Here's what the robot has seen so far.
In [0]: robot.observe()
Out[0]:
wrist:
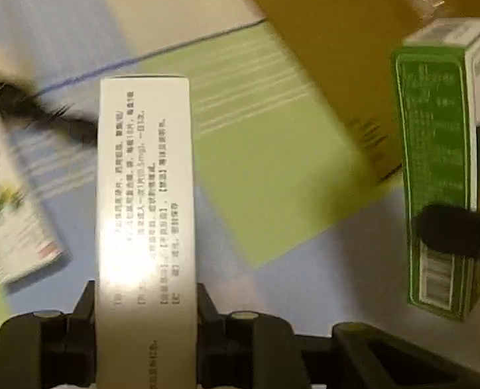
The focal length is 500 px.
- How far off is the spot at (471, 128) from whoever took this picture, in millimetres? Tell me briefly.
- Estimated at 159 mm.
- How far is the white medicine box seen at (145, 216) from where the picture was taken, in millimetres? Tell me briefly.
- Estimated at 120 mm.
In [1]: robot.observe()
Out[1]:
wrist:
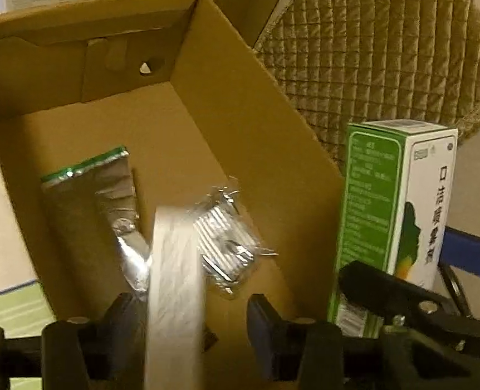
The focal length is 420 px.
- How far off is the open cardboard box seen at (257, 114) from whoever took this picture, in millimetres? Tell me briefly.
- Approximately 350 mm.
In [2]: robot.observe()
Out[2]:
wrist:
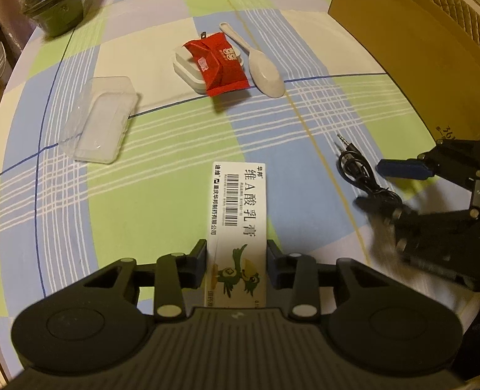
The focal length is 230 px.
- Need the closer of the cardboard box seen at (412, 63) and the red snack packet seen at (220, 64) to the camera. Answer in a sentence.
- The red snack packet is nearer.
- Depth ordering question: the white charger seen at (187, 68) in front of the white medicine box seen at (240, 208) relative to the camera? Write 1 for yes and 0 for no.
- 0
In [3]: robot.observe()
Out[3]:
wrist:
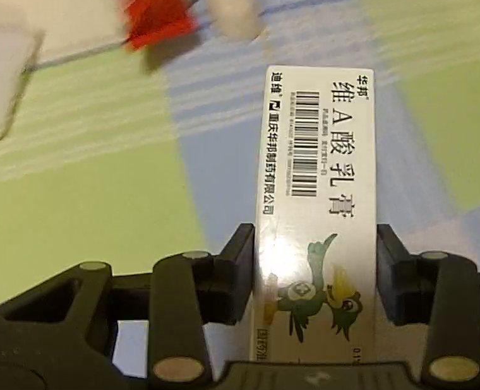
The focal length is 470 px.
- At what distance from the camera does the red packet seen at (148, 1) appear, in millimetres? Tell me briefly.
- Looks like 257 mm.
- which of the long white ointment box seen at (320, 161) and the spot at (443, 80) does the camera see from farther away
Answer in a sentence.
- My answer is the spot at (443, 80).
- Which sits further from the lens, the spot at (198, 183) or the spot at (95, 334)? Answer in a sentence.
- That's the spot at (198, 183).
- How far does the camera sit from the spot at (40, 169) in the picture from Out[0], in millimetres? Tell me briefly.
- Close to 297 mm.
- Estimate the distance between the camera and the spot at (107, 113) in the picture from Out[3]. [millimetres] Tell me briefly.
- Around 283 mm.
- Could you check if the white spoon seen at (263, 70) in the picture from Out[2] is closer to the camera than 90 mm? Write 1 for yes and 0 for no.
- 0
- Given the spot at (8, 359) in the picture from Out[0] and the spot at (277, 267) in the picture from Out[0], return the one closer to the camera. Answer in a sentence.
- The spot at (8, 359) in the picture from Out[0] is the nearer one.
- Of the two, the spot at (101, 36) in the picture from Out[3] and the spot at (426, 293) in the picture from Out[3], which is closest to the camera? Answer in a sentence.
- The spot at (426, 293) in the picture from Out[3] is closest.
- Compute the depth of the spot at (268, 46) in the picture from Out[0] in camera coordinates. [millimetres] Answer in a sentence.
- It's roughly 389 mm from the lens.
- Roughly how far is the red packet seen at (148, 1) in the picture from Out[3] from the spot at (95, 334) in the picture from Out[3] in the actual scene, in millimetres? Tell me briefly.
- Roughly 224 mm.
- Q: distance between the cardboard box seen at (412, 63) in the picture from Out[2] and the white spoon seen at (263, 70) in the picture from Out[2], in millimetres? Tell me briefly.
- 216 mm or so.
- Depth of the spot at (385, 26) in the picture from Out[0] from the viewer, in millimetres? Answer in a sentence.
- I'd say 289 mm.
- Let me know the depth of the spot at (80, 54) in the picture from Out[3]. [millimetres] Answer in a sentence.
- Its depth is about 295 mm.
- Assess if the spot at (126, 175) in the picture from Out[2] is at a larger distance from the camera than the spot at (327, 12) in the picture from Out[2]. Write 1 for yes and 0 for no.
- 0
